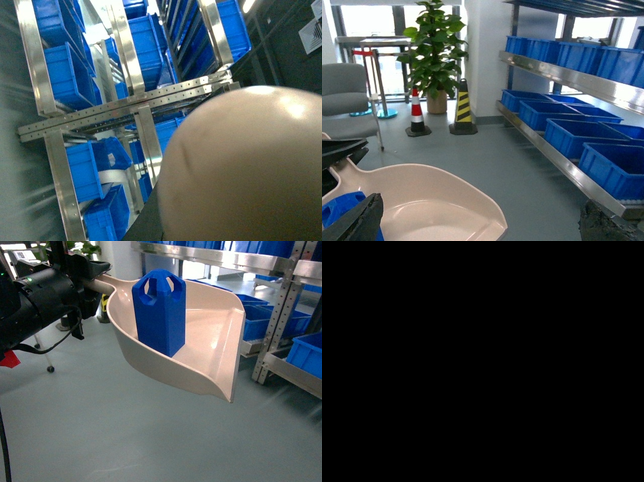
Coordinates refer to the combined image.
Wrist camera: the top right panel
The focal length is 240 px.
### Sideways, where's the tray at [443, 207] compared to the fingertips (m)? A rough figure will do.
left 0.03

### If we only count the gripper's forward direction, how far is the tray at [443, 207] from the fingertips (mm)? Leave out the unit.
164

